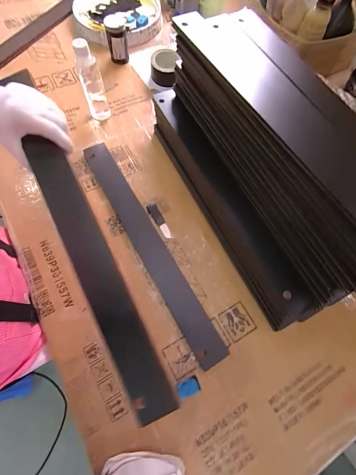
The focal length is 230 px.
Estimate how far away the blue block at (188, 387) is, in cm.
43.2
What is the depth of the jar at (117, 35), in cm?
71.7
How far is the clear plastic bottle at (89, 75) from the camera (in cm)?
59.5
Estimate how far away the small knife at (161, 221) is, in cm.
57.2
